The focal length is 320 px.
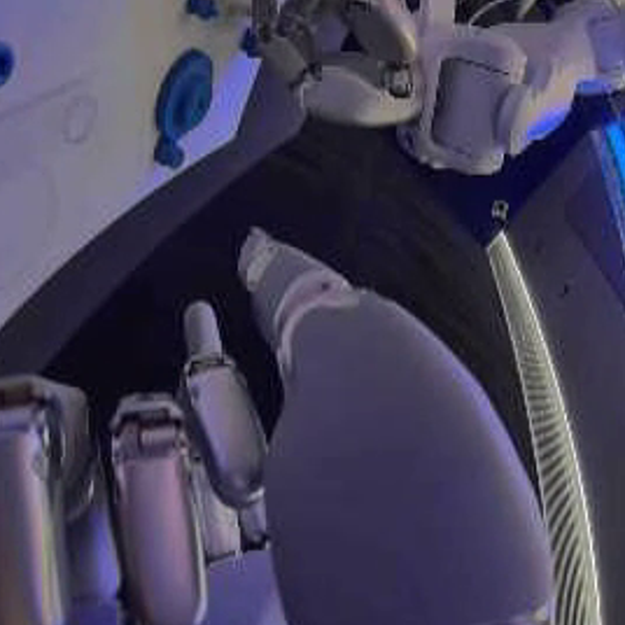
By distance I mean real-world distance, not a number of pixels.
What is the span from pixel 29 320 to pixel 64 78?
143 mm

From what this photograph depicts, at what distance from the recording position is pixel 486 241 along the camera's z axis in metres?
2.565

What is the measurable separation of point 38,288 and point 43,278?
0.014 m

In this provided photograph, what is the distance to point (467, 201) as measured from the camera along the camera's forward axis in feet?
8.173

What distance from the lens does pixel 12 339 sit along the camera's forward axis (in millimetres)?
159

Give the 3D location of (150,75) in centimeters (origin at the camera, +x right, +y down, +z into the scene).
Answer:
(-10.6, -13.2, 17.7)

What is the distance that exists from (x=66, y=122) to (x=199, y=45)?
0.122 metres

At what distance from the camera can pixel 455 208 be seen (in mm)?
2518

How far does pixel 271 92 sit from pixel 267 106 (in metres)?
0.021

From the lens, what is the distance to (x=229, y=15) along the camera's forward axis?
0.709 ft

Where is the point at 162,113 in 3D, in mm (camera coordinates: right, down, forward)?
(-109, -122, 204)

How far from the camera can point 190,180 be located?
348mm

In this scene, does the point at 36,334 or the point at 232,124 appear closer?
the point at 36,334

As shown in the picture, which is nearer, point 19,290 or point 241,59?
point 19,290

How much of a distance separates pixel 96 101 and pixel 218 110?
0.178 m

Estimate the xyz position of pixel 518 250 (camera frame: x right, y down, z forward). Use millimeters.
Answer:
(1670, -442, 2256)

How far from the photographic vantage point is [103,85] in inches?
5.56

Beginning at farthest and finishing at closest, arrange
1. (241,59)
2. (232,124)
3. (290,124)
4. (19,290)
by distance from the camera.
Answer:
(290,124) > (232,124) > (241,59) > (19,290)

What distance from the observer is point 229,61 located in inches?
10.44

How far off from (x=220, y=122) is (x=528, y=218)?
111.16 inches

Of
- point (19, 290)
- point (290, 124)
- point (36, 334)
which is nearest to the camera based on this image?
point (19, 290)

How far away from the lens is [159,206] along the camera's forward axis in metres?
0.306

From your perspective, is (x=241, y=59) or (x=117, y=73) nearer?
(x=117, y=73)
